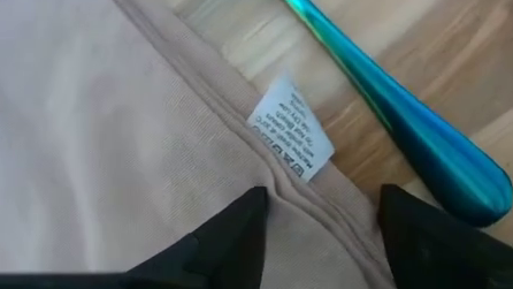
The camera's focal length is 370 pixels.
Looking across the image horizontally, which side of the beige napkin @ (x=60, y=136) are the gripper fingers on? right
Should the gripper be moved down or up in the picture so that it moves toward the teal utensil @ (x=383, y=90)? up
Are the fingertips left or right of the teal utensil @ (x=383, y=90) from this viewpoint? left
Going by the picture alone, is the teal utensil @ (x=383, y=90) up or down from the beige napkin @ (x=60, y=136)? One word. up
